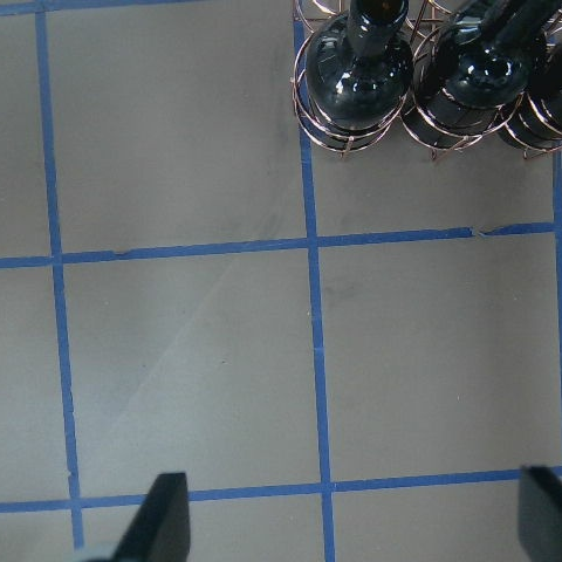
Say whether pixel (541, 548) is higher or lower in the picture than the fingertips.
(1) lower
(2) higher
1
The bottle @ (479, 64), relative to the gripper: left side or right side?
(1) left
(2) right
2
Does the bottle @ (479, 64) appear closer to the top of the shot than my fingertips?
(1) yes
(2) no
1
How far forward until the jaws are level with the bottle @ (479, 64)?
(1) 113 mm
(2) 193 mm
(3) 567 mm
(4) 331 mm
2
